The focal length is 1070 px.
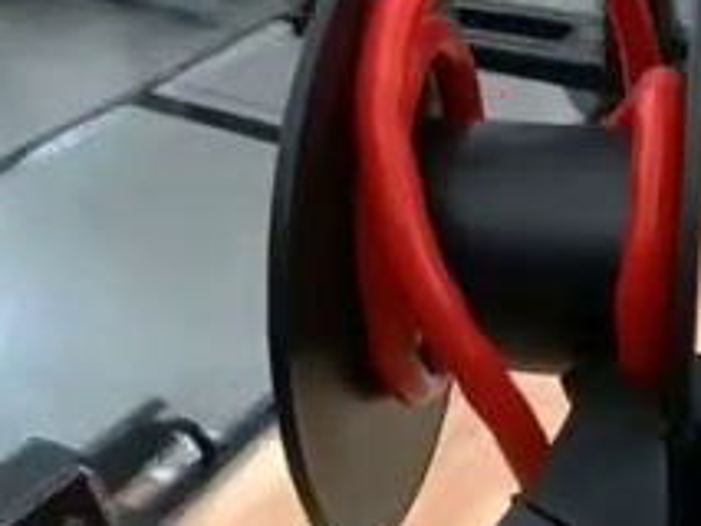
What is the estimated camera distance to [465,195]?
11.9 cm

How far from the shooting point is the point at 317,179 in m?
0.110

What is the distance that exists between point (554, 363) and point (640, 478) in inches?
1.74

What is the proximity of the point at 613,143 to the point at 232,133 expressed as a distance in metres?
2.403

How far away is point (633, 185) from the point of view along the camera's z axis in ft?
0.346

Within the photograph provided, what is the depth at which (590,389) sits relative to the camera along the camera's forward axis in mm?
94

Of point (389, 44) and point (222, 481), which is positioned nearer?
point (389, 44)

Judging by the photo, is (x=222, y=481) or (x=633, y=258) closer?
(x=633, y=258)

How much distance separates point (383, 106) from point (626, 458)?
4.8 centimetres

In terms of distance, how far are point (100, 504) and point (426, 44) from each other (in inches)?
11.60

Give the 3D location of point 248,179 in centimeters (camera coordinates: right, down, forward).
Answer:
(-19.9, -17.6, 229.4)

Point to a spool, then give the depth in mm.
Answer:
(485,244), 116 mm

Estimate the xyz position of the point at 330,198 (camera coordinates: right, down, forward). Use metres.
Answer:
(-0.002, -0.007, 0.112)

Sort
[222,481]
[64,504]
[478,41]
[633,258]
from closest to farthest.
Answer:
[633,258] < [64,504] < [222,481] < [478,41]

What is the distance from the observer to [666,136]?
10.5cm

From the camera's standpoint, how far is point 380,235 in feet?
0.369

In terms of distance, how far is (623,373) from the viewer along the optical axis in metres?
0.098

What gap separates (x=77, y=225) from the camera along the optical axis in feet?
7.367
